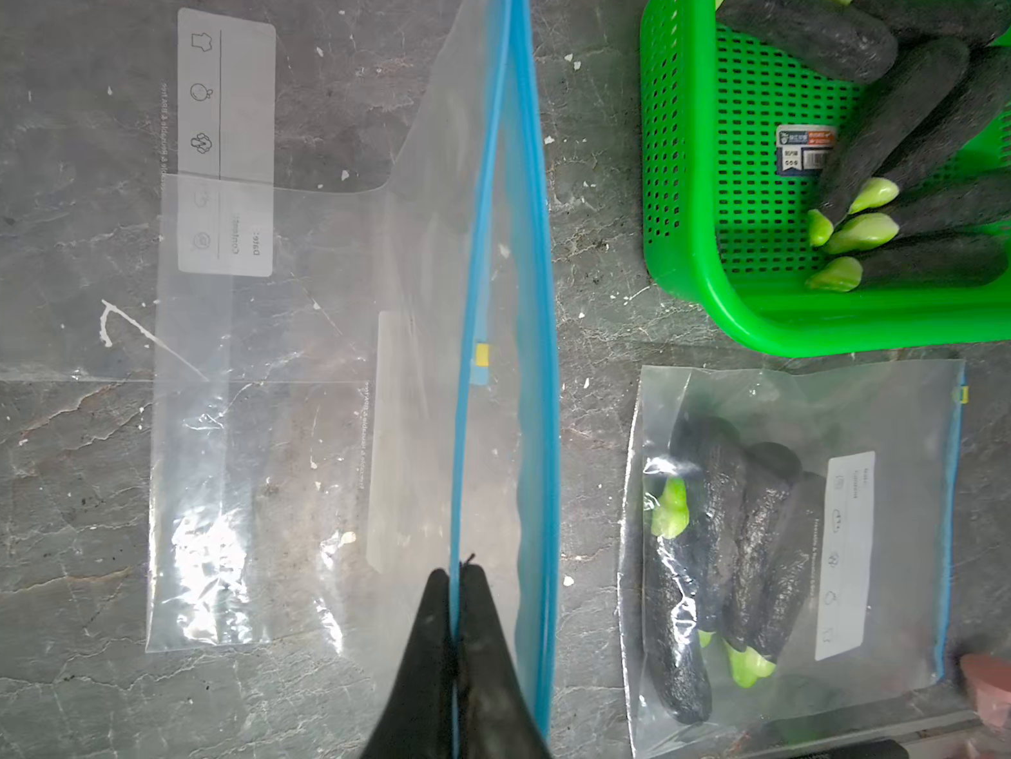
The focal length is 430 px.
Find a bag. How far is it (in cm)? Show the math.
Location: (787, 529)
Edges: (788, 374), (796, 716)
Span in pixels = √((796 - 788)² + (716 - 374)²) = 342 px
Physical span ≈ 26.4 cm
Depth = focal length · physical span / span in pixels = 430 · 26.4 / 342 = 33.2 cm
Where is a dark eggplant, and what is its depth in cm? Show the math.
Location: (774, 467)
Edges: (749, 637), (776, 443)
Span in pixels = √((776 - 749)² + (637 - 443)²) = 196 px
Physical span ≈ 13.4 cm
Depth = focal length · physical span / span in pixels = 430 · 13.4 / 196 = 29.4 cm
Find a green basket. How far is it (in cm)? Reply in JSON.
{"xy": [705, 150], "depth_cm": 20.5}
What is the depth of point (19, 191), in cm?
23.8
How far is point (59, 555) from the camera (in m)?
0.250
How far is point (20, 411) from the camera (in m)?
0.243
